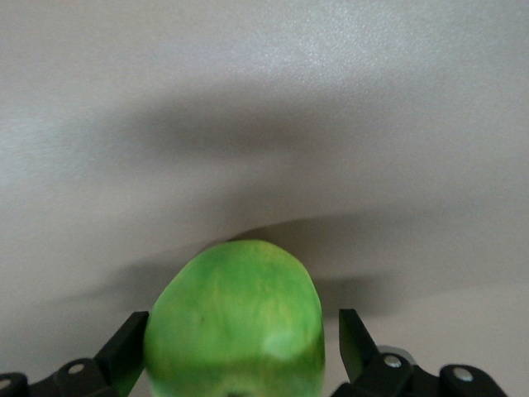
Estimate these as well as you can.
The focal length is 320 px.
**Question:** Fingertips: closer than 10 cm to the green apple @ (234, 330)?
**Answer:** yes

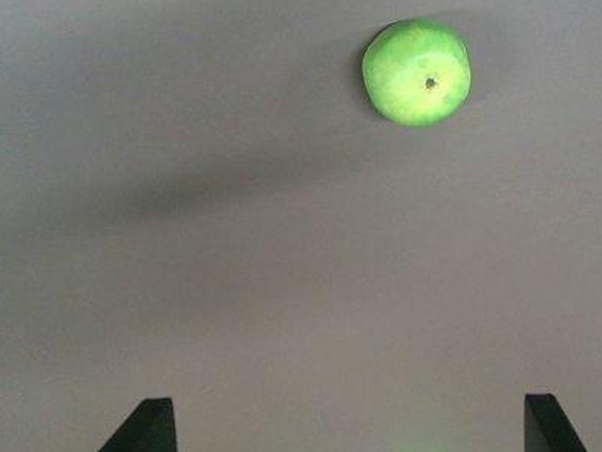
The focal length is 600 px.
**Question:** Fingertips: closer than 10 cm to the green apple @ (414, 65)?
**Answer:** no

